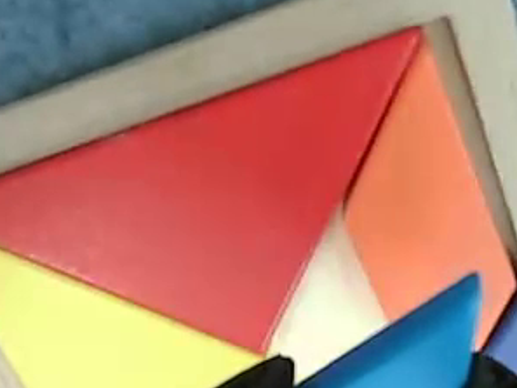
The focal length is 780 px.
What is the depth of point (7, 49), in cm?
13.9
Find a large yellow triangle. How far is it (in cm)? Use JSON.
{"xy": [110, 369], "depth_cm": 15.6}
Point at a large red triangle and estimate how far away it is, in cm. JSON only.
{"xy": [194, 213], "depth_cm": 14.1}
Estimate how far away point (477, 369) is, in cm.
11.6
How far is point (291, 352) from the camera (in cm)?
16.2
